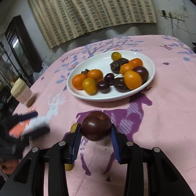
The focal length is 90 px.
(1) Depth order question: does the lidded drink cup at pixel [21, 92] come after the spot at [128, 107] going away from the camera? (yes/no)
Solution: yes
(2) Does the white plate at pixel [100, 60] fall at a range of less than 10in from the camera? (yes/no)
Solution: no
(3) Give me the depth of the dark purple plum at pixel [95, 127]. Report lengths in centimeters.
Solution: 10.4cm
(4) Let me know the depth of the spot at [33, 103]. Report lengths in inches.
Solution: 13.0in
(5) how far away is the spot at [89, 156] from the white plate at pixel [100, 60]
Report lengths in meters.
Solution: 0.320m
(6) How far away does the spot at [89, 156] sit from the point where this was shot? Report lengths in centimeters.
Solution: 13.8cm
